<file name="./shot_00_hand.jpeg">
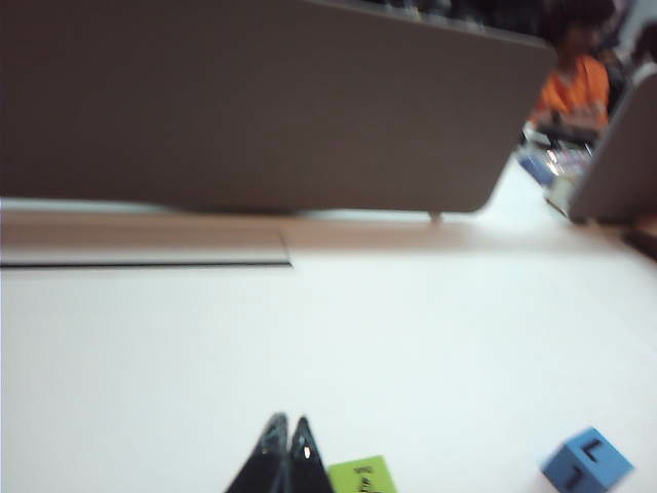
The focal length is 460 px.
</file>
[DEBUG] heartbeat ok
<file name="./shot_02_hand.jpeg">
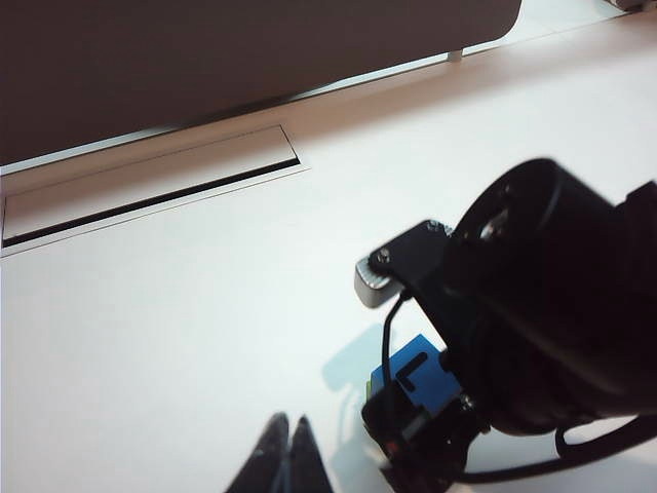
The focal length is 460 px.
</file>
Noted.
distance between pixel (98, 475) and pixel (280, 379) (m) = 0.168
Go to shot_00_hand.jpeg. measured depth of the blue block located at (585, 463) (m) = 0.439
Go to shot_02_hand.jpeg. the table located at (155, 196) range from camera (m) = 0.602
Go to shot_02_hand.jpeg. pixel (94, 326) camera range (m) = 0.484
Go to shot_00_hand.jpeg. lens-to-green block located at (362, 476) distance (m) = 0.382
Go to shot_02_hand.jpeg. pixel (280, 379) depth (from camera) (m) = 0.438
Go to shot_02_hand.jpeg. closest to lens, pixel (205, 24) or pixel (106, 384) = pixel (106, 384)
